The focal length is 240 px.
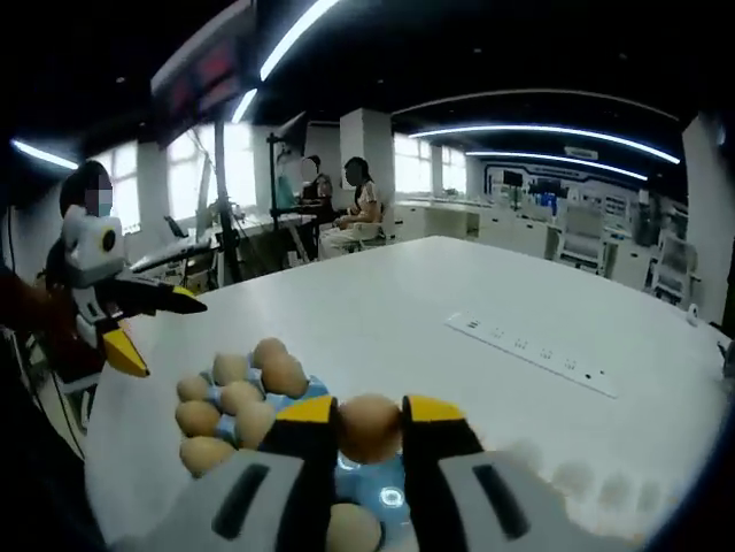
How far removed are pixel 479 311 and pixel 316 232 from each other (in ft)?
6.93

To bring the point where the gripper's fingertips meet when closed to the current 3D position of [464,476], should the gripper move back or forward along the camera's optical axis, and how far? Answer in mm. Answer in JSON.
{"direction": "back", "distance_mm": 83}

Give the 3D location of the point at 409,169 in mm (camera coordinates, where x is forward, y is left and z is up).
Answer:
(5217, -919, 2718)

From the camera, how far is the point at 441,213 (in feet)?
10.23

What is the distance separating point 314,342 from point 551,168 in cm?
720.7

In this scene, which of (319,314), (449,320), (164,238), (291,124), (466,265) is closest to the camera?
(449,320)

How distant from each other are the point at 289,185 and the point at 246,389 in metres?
1.69

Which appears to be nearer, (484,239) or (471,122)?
(484,239)

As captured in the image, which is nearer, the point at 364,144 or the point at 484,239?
the point at 484,239

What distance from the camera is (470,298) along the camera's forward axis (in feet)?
1.44

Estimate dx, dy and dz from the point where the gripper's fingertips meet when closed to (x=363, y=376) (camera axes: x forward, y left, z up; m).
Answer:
(0.131, 0.019, -0.049)

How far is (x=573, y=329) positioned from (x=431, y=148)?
6436 millimetres

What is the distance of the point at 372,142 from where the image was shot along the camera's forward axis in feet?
12.15

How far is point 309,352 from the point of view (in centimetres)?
30.2

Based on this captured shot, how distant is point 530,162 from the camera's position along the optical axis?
16.234 feet

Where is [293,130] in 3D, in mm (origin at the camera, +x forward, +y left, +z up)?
(1386, 542, 1082)

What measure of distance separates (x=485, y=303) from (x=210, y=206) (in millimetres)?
3141

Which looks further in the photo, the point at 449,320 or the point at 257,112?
the point at 257,112

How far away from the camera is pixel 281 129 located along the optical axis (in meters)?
1.47

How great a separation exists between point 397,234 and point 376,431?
135.65 inches

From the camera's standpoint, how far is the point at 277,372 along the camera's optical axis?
0.20m

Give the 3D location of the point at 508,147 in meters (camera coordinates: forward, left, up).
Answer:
(4.883, -3.642, 3.619)

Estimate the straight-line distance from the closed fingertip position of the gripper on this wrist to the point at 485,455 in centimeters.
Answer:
8.0

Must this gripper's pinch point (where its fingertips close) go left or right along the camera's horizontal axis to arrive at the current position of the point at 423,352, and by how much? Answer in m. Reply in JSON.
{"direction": "right", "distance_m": 0.056}

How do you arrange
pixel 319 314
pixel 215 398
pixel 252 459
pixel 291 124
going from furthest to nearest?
pixel 291 124 → pixel 319 314 → pixel 215 398 → pixel 252 459

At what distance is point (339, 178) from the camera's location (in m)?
4.54

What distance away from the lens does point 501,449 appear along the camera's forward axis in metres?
0.15
